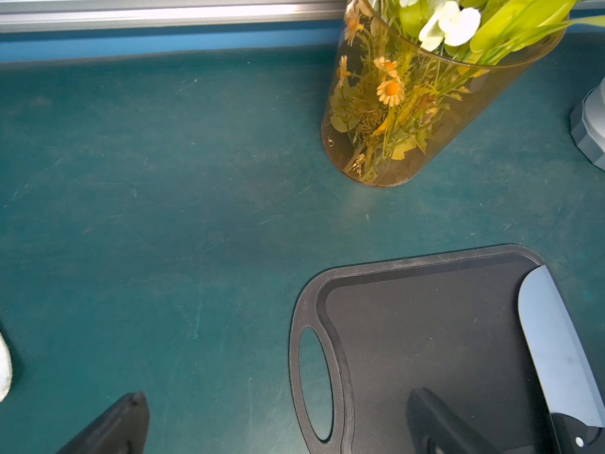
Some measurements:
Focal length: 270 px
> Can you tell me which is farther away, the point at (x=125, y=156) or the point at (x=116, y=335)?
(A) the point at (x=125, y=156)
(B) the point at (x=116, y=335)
A
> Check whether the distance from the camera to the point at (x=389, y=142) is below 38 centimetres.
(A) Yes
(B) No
A
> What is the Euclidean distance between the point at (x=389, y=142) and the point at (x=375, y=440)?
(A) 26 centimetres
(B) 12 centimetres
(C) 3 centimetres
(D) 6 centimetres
A
